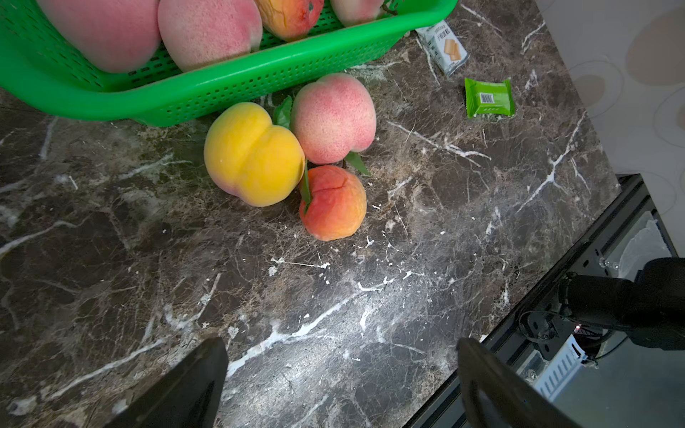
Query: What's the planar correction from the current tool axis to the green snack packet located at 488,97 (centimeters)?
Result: 21.7 cm to the right, then 7.1 cm up.
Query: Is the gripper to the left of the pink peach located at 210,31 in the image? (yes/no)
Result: No.
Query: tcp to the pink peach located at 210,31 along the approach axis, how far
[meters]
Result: 0.158 m.
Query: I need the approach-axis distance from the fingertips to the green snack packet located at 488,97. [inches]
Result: 12.6 in.
